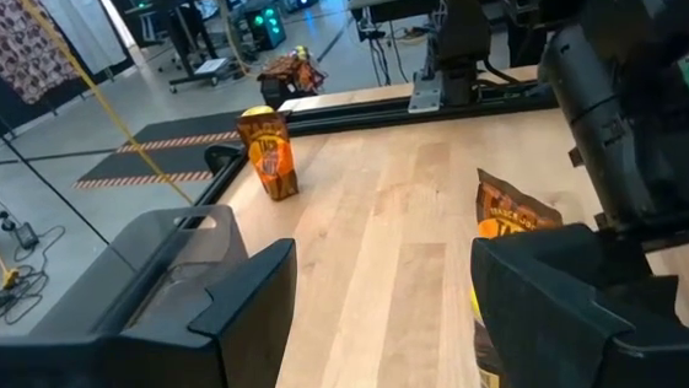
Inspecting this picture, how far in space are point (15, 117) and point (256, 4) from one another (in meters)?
3.42

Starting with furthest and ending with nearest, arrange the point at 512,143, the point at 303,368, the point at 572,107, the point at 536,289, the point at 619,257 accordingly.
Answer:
the point at 512,143, the point at 303,368, the point at 572,107, the point at 619,257, the point at 536,289

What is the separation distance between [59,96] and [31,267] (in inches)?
170.69

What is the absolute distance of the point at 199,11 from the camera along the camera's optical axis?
4.46m

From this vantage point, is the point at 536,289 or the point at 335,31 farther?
the point at 335,31

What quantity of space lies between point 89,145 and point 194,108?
1.11 meters

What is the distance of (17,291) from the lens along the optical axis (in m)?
2.24

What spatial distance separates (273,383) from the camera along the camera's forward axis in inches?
3.37

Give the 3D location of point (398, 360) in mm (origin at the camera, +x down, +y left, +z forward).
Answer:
(139, -45, 333)

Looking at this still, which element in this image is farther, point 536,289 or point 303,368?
point 303,368

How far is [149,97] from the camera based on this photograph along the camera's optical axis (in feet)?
16.06

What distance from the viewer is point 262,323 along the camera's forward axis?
76mm

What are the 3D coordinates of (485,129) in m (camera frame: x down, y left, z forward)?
(-0.097, -0.213, 0.598)

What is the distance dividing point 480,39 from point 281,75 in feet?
7.85

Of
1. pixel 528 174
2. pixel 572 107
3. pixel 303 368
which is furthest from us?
pixel 528 174

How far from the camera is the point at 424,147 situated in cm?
59.8

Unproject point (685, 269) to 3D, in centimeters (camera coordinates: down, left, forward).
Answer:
(6.4, -28.9, 33.3)

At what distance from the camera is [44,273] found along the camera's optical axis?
7.626 ft

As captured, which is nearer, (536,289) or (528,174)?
(536,289)

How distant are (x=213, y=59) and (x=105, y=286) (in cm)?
502.7

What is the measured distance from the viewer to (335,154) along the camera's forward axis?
2.138ft

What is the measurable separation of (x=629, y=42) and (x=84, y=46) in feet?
22.65

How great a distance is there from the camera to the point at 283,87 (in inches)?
107.98
